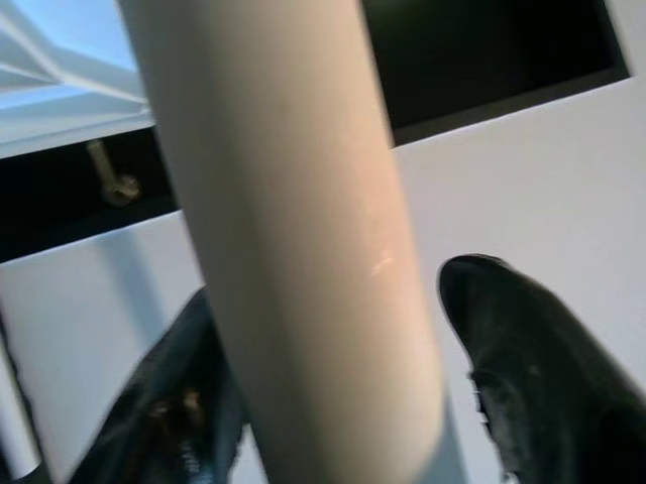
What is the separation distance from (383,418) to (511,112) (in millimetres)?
879

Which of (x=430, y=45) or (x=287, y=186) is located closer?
(x=287, y=186)

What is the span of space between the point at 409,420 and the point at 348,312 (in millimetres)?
21

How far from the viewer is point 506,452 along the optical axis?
0.069 m

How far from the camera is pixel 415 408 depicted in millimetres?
64

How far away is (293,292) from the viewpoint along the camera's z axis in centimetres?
5.8

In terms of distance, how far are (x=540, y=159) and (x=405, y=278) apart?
34.11 inches

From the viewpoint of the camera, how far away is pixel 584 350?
0.063m

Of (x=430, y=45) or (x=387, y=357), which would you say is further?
(x=430, y=45)

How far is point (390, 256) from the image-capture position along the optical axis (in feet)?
0.205

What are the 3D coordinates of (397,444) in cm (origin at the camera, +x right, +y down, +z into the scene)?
(1.1, 3.2, 6.2)

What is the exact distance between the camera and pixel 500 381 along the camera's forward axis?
0.227 feet

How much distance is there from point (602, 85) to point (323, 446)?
41.15 inches

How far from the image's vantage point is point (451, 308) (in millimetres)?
90

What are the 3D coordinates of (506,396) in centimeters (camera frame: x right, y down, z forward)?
(3.1, 2.7, 6.8)

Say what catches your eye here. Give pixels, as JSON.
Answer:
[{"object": "small brass fitting", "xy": [112, 176]}]

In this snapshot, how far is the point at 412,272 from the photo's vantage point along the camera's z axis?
0.230 ft
